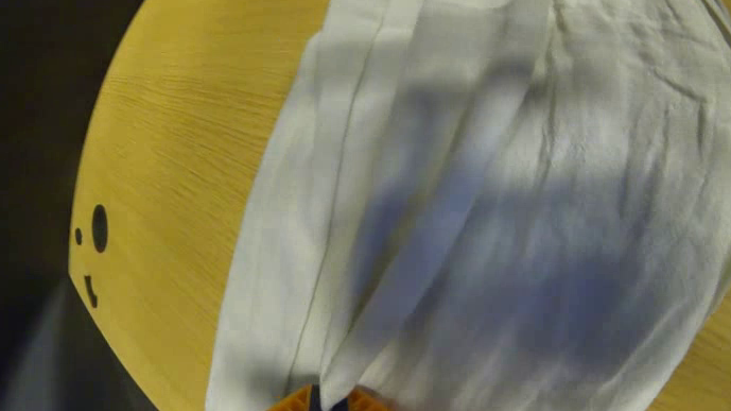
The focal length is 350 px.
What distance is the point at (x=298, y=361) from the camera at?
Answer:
around 14.5 cm
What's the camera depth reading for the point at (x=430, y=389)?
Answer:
around 11.4 cm
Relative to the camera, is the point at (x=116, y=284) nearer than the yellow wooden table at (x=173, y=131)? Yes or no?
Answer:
no
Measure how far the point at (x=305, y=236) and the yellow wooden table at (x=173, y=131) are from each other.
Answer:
around 16.2 cm
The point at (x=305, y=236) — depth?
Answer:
around 14.9 cm
